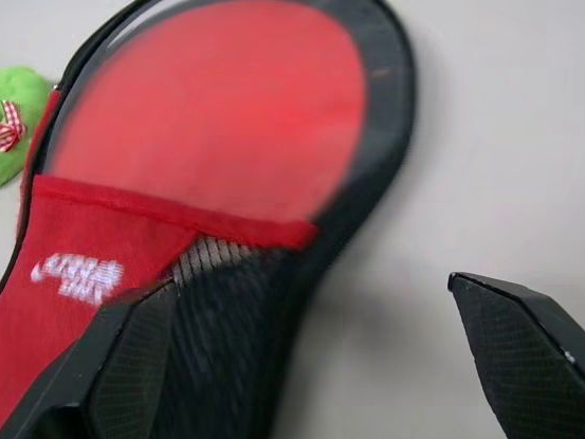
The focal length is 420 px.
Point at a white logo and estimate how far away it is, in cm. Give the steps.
Pixel: (90, 279)
Endpoints: (69, 296), (81, 256)
Size in the image = sqrt((81 - 69)^2 + (296 - 256)^2) = 42 px
True size: about 1.6 cm
Depth = focal length * true size / size in the image = 420 * 1.6 / 42 = 16.0 cm
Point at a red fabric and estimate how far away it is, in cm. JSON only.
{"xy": [97, 242], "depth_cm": 17.0}
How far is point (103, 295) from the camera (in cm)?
15.8
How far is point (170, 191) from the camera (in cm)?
18.3
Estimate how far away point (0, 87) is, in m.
0.235
